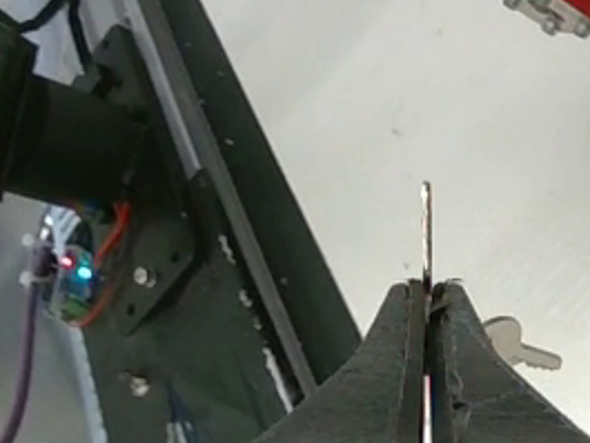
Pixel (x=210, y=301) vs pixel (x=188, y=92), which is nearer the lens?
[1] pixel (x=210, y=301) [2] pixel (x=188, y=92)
[1] pixel (x=210, y=301)
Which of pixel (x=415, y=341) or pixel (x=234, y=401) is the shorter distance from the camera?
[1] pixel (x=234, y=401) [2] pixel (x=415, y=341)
[2] pixel (x=415, y=341)
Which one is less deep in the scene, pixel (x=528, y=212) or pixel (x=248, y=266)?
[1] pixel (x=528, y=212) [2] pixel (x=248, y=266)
[1] pixel (x=528, y=212)
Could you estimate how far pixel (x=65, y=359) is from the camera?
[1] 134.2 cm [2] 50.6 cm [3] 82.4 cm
[2] 50.6 cm
